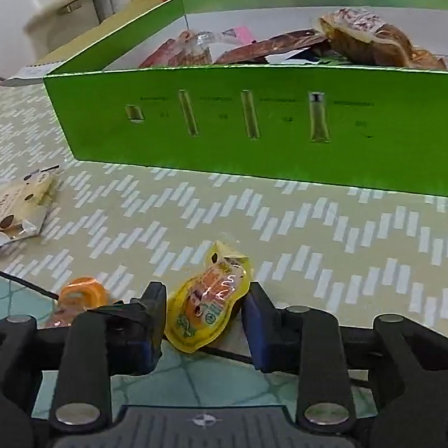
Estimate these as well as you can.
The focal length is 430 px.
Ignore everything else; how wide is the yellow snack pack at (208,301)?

2.1 cm

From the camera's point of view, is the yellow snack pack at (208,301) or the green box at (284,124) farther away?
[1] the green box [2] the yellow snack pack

[1]

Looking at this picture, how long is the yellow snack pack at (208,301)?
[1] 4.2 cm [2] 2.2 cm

[1]

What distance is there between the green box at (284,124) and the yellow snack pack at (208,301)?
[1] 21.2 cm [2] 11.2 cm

[2]

